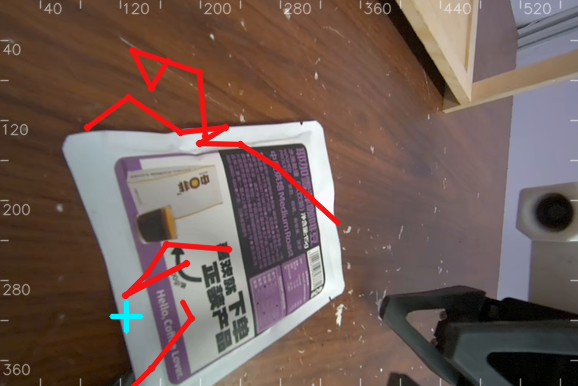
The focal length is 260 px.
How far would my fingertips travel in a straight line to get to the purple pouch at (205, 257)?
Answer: 4.5 cm
